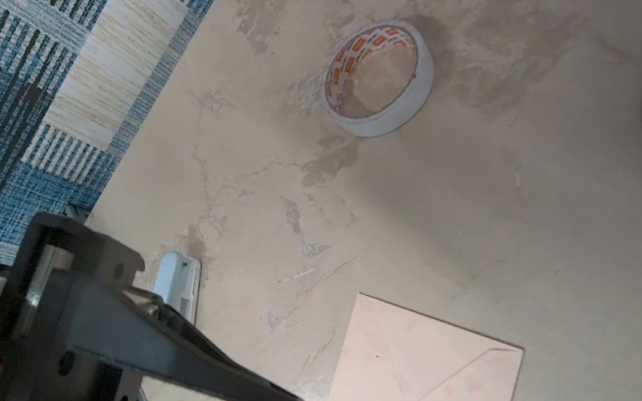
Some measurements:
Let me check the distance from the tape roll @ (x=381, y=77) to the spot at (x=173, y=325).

11.8 inches.

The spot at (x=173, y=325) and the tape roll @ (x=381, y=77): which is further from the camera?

The tape roll @ (x=381, y=77).

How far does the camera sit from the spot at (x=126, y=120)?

25.2 inches.

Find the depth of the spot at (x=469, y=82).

13.9 inches.

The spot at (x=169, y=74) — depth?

25.6 inches.

